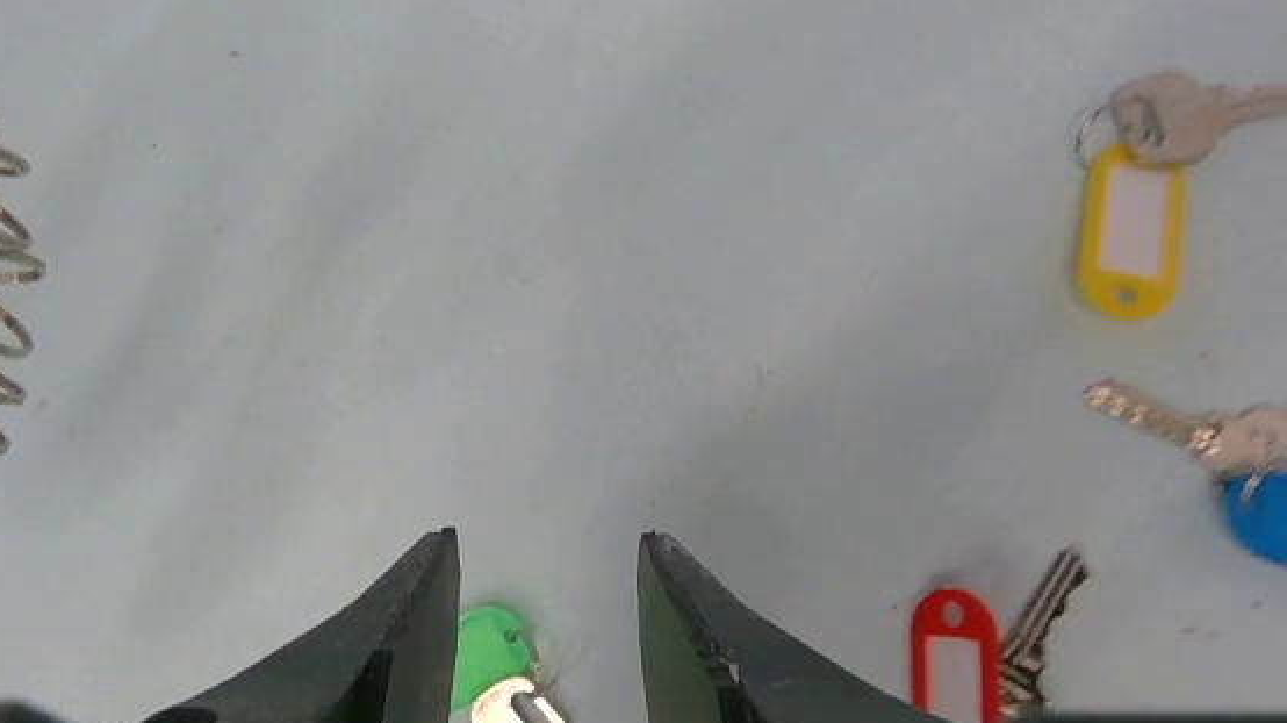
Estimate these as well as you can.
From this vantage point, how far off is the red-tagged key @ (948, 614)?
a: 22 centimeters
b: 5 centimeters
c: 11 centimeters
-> a
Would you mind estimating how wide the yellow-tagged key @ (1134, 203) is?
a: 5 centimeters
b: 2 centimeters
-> b
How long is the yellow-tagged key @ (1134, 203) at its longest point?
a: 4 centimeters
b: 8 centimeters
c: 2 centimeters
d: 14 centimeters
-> a
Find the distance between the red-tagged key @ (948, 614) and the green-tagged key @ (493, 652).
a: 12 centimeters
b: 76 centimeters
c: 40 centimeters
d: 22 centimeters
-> a
